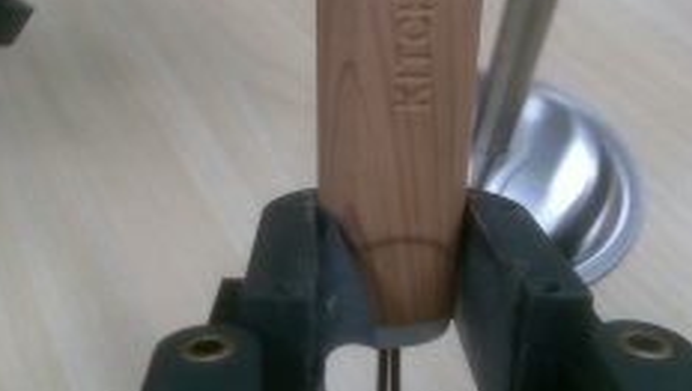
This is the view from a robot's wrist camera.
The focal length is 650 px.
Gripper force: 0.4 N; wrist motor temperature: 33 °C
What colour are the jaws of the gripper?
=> Dark blue-grey
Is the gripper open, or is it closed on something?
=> Closed on an object
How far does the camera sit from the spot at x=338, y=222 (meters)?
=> around 0.098 m
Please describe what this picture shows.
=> A dark gripper holds a wooden handle with raised or engraved lettering above a pale wood-grain surface, with a shiny, rounded metal object and a metal rod behind it.
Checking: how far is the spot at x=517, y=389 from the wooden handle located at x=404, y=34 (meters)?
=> around 0.048 m
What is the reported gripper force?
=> 0.4 N
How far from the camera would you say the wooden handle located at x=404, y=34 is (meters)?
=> around 0.088 m
